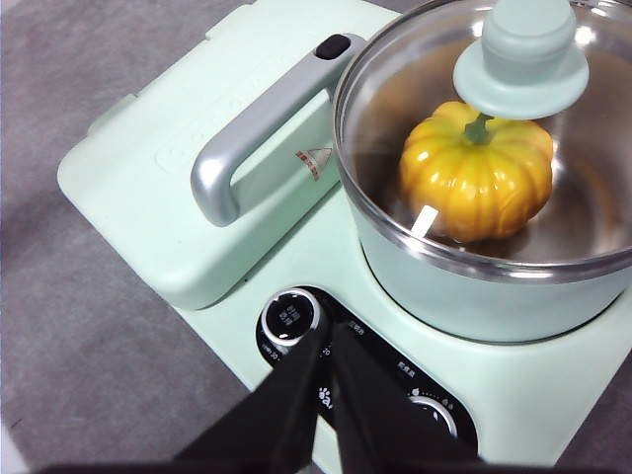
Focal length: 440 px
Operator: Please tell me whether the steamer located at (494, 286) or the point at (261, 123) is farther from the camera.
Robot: the point at (261, 123)
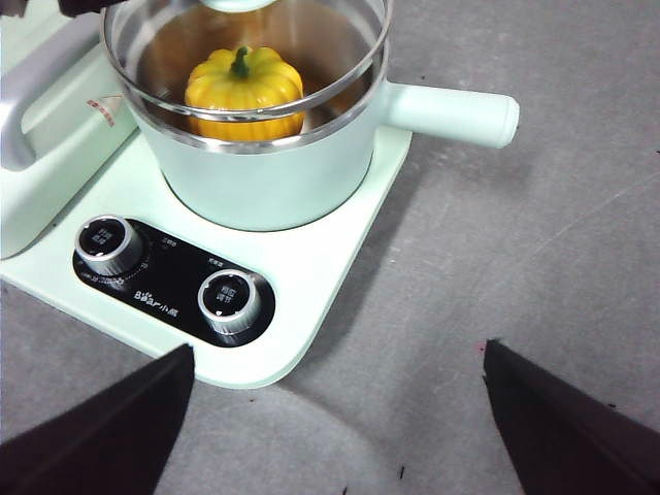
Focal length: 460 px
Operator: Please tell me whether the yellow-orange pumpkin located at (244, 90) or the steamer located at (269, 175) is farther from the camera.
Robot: the yellow-orange pumpkin
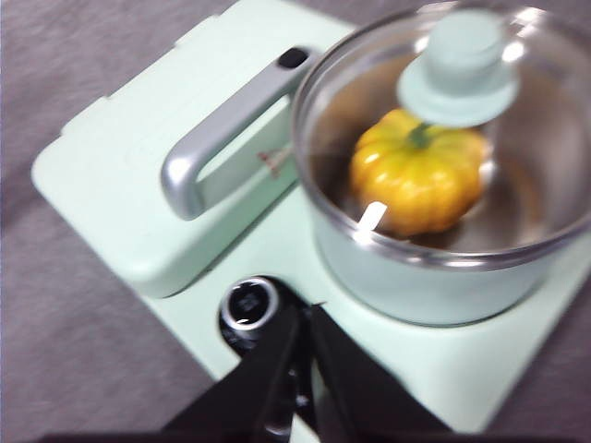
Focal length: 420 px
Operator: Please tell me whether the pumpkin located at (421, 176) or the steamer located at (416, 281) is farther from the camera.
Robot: the pumpkin
